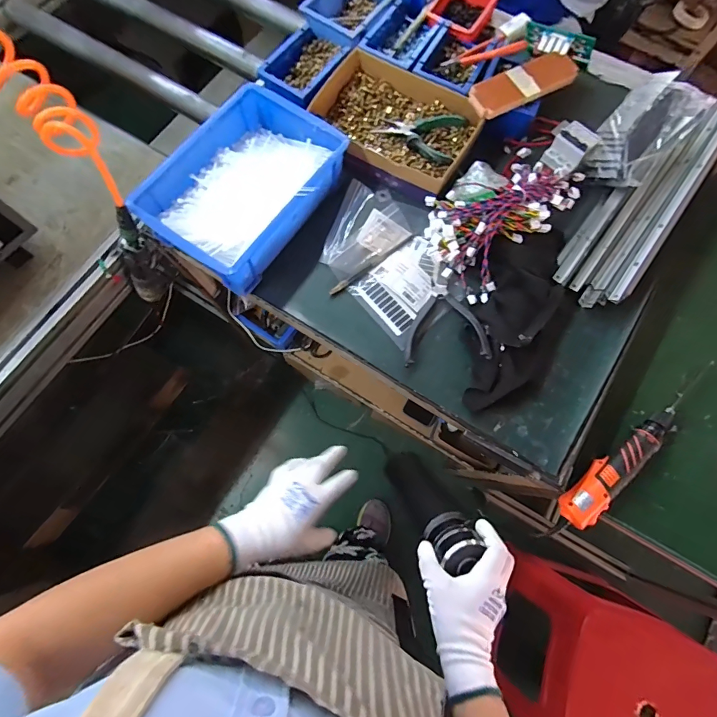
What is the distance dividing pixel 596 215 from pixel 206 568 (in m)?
0.749

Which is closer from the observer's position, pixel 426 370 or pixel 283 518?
pixel 283 518

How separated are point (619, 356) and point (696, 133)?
43.9cm

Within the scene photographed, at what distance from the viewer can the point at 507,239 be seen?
619 mm

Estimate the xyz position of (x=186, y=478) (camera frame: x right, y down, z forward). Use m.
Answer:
(-0.611, 0.427, 1.384)

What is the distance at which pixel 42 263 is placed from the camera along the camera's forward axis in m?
0.653

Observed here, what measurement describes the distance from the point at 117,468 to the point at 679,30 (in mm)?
2438

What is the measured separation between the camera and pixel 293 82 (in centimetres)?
70.8

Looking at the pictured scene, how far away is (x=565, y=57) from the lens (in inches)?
25.90

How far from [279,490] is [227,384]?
97.2 cm

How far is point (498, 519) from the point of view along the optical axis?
47.18 inches

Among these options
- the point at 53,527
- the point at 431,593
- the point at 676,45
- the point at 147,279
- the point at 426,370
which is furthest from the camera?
the point at 676,45

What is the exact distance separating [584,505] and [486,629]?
24.7cm

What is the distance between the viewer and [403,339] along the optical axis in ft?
1.975

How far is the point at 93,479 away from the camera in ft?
4.027

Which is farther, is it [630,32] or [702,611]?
[630,32]

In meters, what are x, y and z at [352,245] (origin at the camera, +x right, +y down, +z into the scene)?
(-0.010, -0.184, 0.635)

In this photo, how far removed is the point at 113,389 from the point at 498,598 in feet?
3.981

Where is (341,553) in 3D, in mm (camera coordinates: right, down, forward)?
(-39, 442, 885)

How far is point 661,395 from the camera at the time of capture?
0.628 metres

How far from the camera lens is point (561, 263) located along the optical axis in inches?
24.23

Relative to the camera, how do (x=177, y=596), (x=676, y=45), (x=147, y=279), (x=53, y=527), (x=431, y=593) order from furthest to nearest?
(x=676, y=45) > (x=53, y=527) > (x=147, y=279) > (x=431, y=593) > (x=177, y=596)

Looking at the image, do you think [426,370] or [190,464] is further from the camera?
[190,464]
